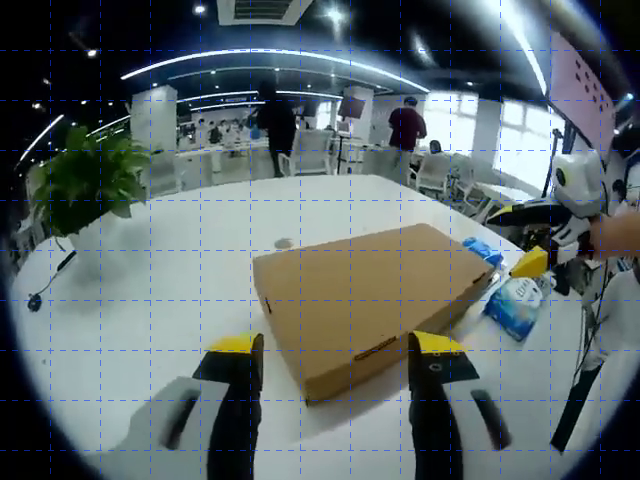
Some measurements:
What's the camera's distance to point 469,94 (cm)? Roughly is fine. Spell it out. three hundred seven centimetres
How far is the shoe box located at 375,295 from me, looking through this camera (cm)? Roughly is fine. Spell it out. twenty centimetres
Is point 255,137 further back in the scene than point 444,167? yes
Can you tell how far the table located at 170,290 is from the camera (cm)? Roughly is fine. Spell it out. twenty-eight centimetres
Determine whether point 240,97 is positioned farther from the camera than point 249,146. yes
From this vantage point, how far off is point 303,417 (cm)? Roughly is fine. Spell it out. sixteen centimetres
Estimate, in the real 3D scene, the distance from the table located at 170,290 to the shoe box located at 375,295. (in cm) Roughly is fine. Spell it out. thirty-three centimetres
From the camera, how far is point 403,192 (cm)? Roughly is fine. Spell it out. ninety centimetres
